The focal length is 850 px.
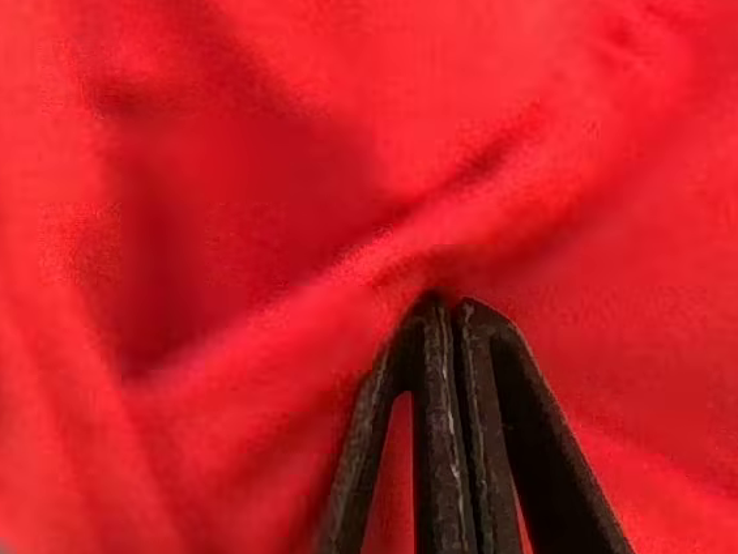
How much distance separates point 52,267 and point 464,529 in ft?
0.214

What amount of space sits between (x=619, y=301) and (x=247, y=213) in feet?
0.182

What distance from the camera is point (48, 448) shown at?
0.370 feet

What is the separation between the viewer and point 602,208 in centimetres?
12.8

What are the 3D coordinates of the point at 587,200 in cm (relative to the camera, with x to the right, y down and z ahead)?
(3.2, -1.1, 12.8)

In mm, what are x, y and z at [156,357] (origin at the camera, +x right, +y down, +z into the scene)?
(-30, 11, 118)

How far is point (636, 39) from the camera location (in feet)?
0.437

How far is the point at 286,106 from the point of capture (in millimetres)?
120

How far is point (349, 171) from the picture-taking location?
4.76 inches

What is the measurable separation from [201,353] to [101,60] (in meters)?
0.042

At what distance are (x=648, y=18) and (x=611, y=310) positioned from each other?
1.79 inches

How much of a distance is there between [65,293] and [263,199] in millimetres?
30

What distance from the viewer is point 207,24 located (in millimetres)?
120

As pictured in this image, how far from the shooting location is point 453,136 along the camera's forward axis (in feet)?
0.404

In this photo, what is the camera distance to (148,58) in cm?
12.0

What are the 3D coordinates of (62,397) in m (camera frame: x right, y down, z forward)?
(-0.041, 0.016, 0.113)

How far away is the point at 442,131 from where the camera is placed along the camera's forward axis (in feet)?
0.401
